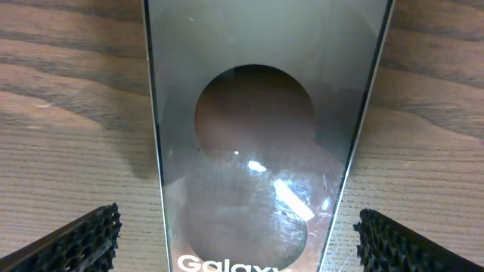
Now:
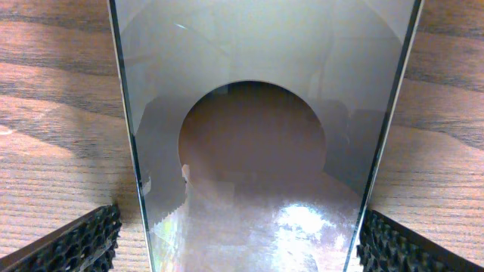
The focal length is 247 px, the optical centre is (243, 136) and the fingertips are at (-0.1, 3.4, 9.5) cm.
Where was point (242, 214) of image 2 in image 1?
[244, 179]
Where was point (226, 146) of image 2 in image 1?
[233, 120]
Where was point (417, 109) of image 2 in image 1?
[392, 93]
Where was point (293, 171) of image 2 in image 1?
[288, 142]
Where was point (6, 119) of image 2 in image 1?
[45, 94]
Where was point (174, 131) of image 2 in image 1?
[190, 108]
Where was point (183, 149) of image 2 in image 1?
[198, 124]
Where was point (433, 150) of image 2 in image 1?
[405, 128]
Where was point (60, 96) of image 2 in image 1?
[94, 75]
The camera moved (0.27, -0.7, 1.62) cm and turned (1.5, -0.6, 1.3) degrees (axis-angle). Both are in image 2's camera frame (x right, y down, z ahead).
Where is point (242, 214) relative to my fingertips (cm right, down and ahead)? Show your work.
Match in image 1: (244, 179)
Lens distortion: small
Corrected for the turn = (244, 179) rotated by (-1.5, 0.6, -1.3) degrees = (248, 186)
Disparity in y = 186 - 214 = -28 px
Pixels from centre = 186 - 136 = 50 px
Depth = (focal length * move down - pixels from centre * move ahead) / disparity = (247 * (-0.7) - 50 * 1.62) / (-28) = (-172.9 - 81) / (-28) = -253.9 / (-28) = 9.1 cm
Right of the camera = (x - centre x) * depth / focal length = (242 - 243) * 9.1 / 247 = 0.0 cm
Down from the camera = (y - centre y) * depth / focal length = (214 - 136) * 9.1 / 247 = 2.9 cm
From the fingertips = (right, down, depth) - fingertips = (0.0, 2.9, 9.1) - (-0.1, 3.4, 9.5) = (0.1, -0.5, -0.4) cm
Between the fingers? yes
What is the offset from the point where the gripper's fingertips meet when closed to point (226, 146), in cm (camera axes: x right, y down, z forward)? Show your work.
Match in image 1: (233, 120)
Lens distortion: small
Corrected for the turn = (233, 120) rotated by (-1.5, 0.6, -1.3) degrees = (235, 127)
Disparity in y = 127 - 146 = -19 px
Pixels from centre = 127 - 136 = -9 px
Depth = (focal length * move down - pixels from centre * move ahead) / disparity = (247 * (-0.7) - (-9) * 1.62) / (-19) = (-172.9 - (-14.58)) / (-19) = -158.32 / (-19) = 8.3 cm
Right of the camera = (x - centre x) * depth / focal length = (226 - 243) * 8.3 / 247 = -0.6 cm
Down from the camera = (y - centre y) * depth / focal length = (146 - 136) * 8.3 / 247 = 0.3 cm
From the fingertips = (right, down, depth) - fingertips = (-0.6, 0.3, 8.3) - (-0.1, 3.4, 9.5) = (-0.5, -3.1, -1.2) cm
Between the fingers? no
